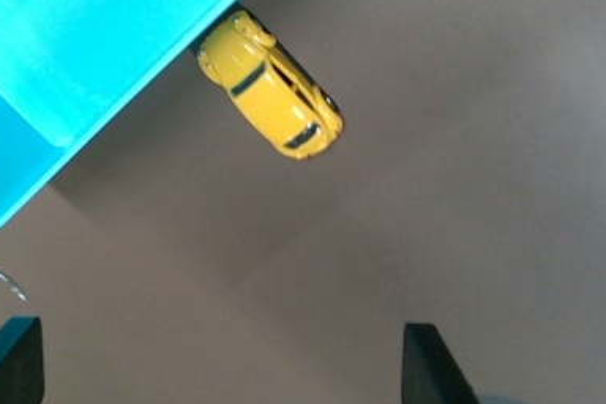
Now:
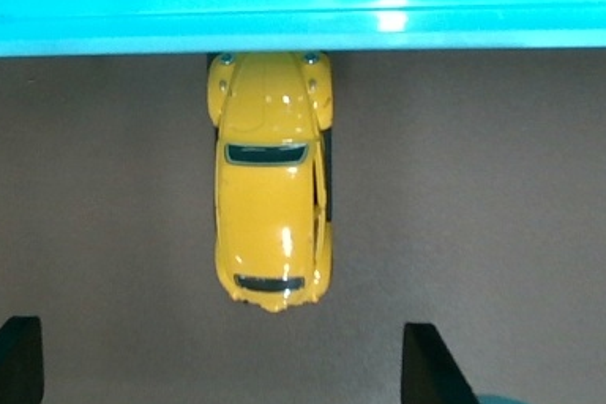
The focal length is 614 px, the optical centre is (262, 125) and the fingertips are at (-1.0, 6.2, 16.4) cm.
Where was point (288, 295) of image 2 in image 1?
[320, 133]
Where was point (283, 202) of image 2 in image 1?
[276, 95]
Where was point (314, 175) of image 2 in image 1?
[279, 71]
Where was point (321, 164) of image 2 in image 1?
[281, 62]
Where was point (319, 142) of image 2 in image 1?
[271, 53]
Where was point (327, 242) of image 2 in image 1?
[316, 95]
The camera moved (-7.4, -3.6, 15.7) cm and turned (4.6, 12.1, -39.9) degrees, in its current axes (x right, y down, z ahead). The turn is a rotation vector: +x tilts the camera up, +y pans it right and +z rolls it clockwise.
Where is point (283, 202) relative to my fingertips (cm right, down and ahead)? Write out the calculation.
Same point in image 1: (276, 95)
Lens distortion: small
With the camera's turn undone = (276, 95) rotated by (-4.6, -12.1, 39.9) degrees = (155, 113)
Parallax in x = 155 - 283 = -128 px
Pixels from centre = 155 - 262 = -107 px
Depth = (focal length * move right - pixels from centre * move ahead) / parallax = (614 * (-7.4) - (-107) * 15.7) / (-128) = (-4543.6 - (-1679.9)) / (-128) = -2863.7 / (-128) = 22.4 cm
Right of the camera = (x - centre x) * depth / focal length = (283 - 262) * 22.4 / 614 = 0.8 cm
Down from the camera = (y - centre y) * depth / focal length = (202 - 125) * 22.4 / 614 = 2.8 cm
Offset = (right, down, depth) - fingertips = (0.8, 2.8, 22.4) - (-1.0, 6.2, 16.4) = (1.8, -3.4, 6.0) cm
If I closed now, would that point be between the fingertips? no
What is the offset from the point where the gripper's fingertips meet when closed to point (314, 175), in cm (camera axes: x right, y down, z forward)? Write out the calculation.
Same point in image 1: (279, 71)
Lens distortion: small
With the camera's turn undone = (279, 71) rotated by (-4.6, -12.1, 39.9) degrees = (173, 96)
Parallax in x = 173 - 314 = -141 px
Pixels from centre = 173 - 262 = -89 px
Depth = (focal length * move right - pixels from centre * move ahead) / parallax = (614 * (-7.4) - (-89) * 15.7) / (-141) = (-4543.6 - (-1397.3)) / (-141) = -3146.3 / (-141) = 22.3 cm
Right of the camera = (x - centre x) * depth / focal length = (314 - 262) * 22.3 / 614 = 1.9 cm
Down from the camera = (y - centre y) * depth / focal length = (175 - 125) * 22.3 / 614 = 1.8 cm
Offset = (right, down, depth) - fingertips = (1.9, 1.8, 22.3) - (-1.0, 6.2, 16.4) = (2.9, -4.4, 5.9) cm
If I closed now, would that point be between the fingertips? no
